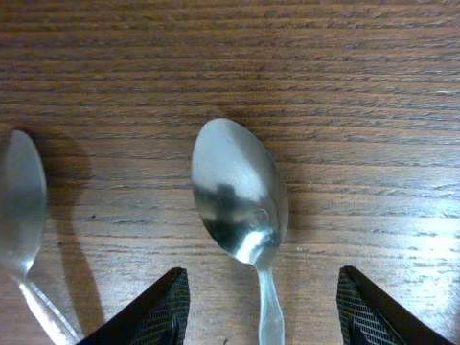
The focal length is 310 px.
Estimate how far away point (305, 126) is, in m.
0.092
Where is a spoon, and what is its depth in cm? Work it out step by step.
Position in the image: (238, 183)
Endpoints: (218, 244), (288, 214)
Span in pixels = √((288 - 218)² + (244 - 214)²) = 76 px
Actual span ≈ 2.3 cm
Depth = focal length × actual span / span in pixels = 310 × 2.3 / 76 = 9.4 cm
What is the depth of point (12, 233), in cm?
9.4
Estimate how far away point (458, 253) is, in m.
0.108
